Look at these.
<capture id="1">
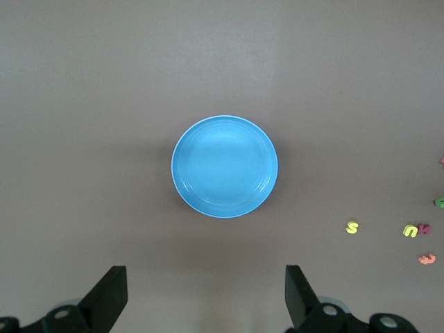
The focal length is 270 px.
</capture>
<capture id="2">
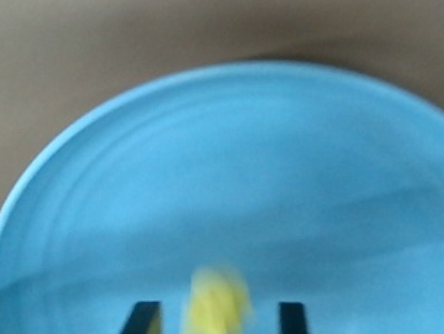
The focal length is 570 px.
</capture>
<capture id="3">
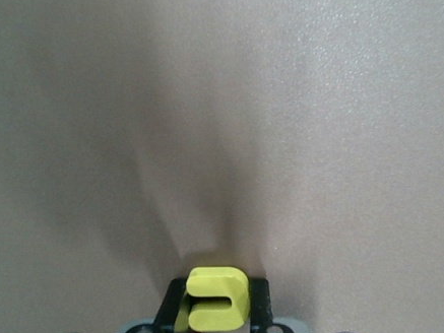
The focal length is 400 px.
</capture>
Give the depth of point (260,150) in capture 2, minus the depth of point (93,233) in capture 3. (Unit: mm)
37
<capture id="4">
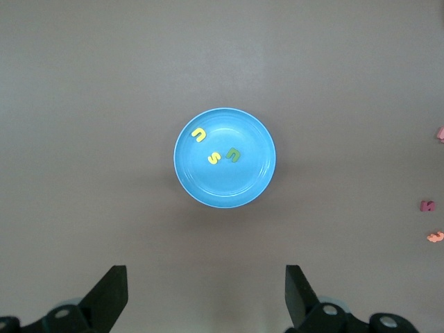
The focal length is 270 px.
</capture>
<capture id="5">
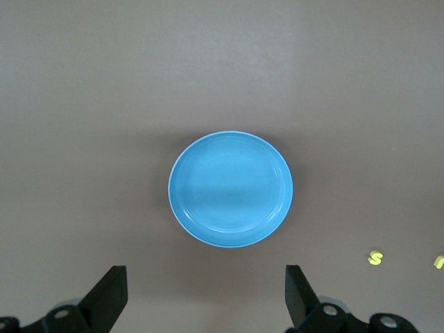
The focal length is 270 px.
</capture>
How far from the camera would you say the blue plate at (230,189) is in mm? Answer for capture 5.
445
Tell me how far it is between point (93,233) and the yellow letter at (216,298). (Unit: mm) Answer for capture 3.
54
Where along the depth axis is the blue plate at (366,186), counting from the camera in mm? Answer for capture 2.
193
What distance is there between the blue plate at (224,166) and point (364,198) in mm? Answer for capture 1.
293
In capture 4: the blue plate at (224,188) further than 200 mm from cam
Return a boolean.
true
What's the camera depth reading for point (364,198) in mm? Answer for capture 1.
544
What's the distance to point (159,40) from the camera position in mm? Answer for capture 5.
388
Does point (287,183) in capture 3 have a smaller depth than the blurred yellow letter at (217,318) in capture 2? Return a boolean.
true
